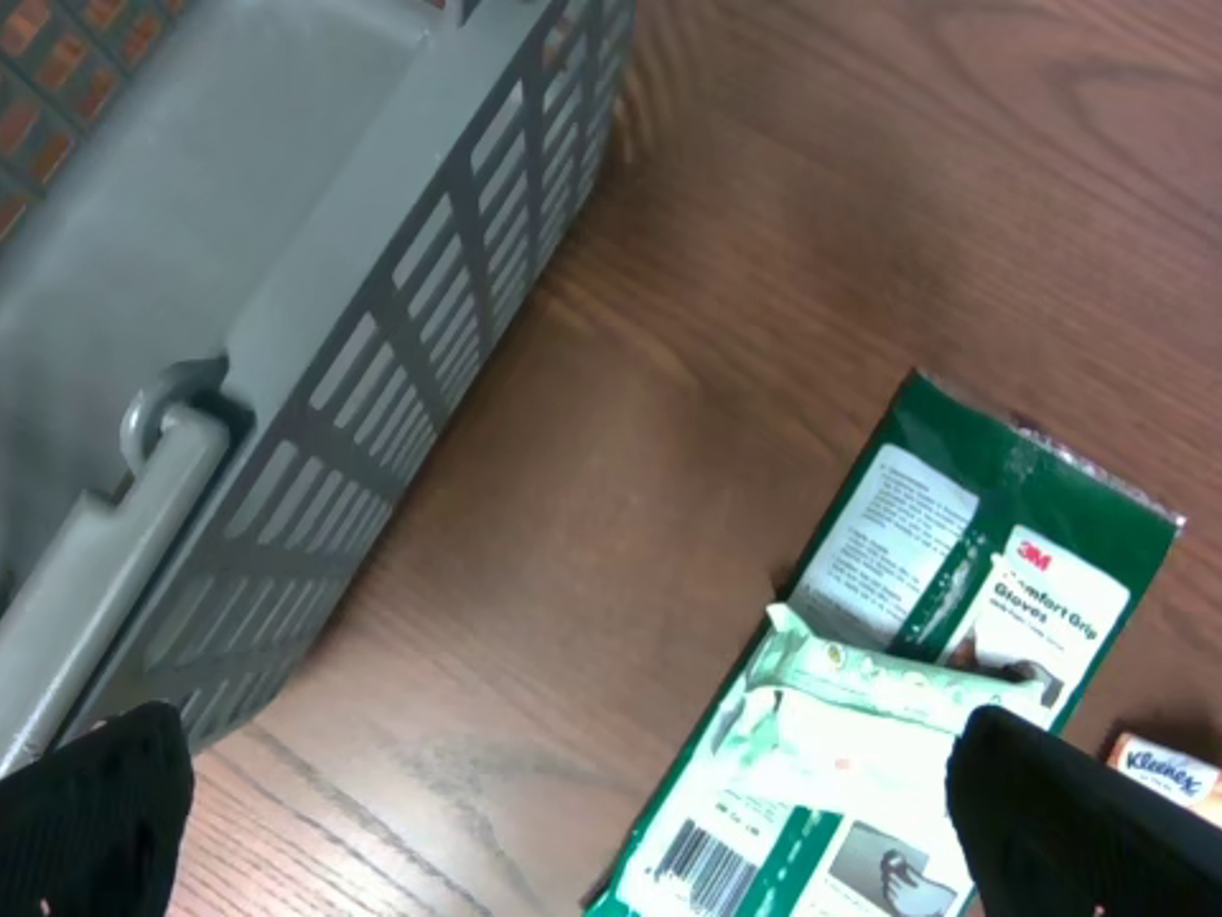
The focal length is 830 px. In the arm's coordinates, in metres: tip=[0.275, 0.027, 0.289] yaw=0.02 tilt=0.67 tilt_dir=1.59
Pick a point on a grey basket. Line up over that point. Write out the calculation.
Grey basket: pixel (133, 284)
Where the gripper would land: (558, 671)
Offset right in the image ≈ -0.211 m
Offset up in the image ≈ 0.183 m
Image right, in the arm's axes = (cos(yaw), sin(yaw)) = (cos(0.02), sin(0.02)) = (1.000, 0.020)
Image up, in the arm's axes = (-sin(yaw), cos(yaw)) = (-0.020, 1.000)
Move = offset right * image right + offset up * image up = -0.211 * (1.000, 0.020) + 0.183 * (-0.020, 1.000) = (-0.215, 0.179) m
New position = tip + move = (0.275, 0.027) + (-0.215, 0.179) = (0.060, 0.206) m
Distance to move = sqrt((-0.215)^2 + 0.179^2) = 0.280 m
Lined up to begin with (within 0.02 m)? 0.280 >= 0.02, so no
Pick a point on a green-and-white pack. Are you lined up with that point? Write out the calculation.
Green-and-white pack: pixel (989, 551)
Where the gripper would land: (558, 671)
Offset right in the image ≈ 0.198 m
Offset up in the image ≈ 0.055 m
Image right, in the arm's axes = (cos(yaw), sin(yaw)) = (cos(0.02), sin(0.02)) = (1.000, 0.020)
Image up, in the arm's axes = (-sin(yaw), cos(yaw)) = (-0.020, 1.000)
Move = offset right * image right + offset up * image up = 0.198 * (1.000, 0.020) + 0.055 * (-0.020, 1.000) = (0.197, 0.059) m
New position = tip + move = (0.275, 0.027) + (0.197, 0.059) = (0.472, 0.086) m
Distance to move = sqrt(0.197^2 + 0.059^2) = 0.206 m
Lined up (within 0.02 m)? 0.206 >= 0.02, so no
